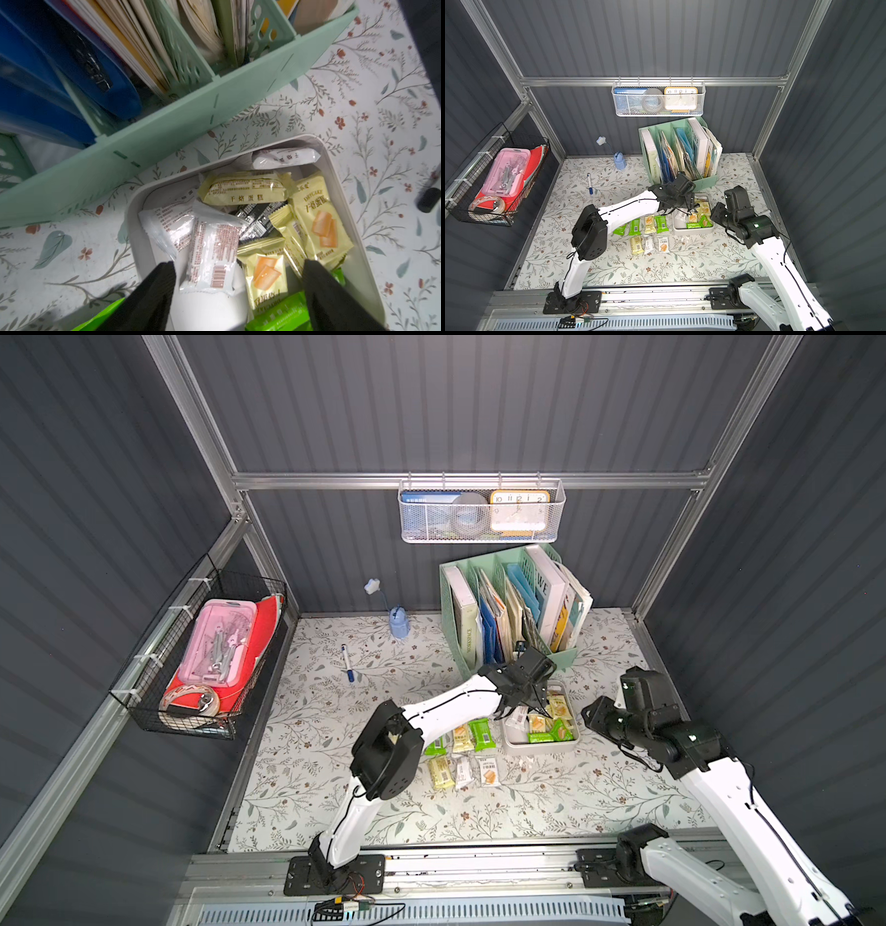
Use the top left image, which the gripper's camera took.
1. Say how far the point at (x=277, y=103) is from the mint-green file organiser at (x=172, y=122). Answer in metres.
0.153 m
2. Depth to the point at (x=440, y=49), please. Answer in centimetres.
31.1 cm
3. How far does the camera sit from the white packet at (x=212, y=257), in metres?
0.174 m
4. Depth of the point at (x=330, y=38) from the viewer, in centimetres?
18.2 cm
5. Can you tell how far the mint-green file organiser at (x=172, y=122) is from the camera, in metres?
0.137 m
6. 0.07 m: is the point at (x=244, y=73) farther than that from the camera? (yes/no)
yes
